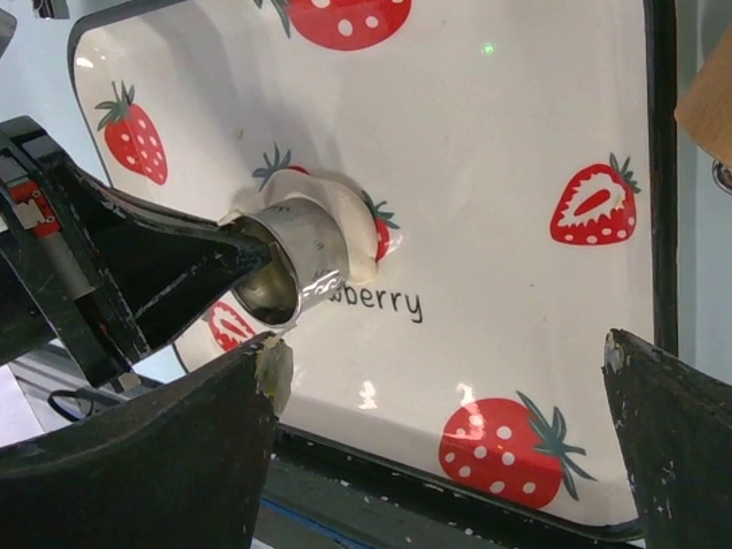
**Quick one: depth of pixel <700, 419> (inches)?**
about 3.4 in

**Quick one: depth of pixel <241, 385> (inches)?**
about 4.8 in

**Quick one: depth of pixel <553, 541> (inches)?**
about 11.9 in

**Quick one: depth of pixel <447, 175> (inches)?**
about 9.6 in

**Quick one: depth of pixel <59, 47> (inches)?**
about 16.1 in

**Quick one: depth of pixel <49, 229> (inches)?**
about 8.5 in

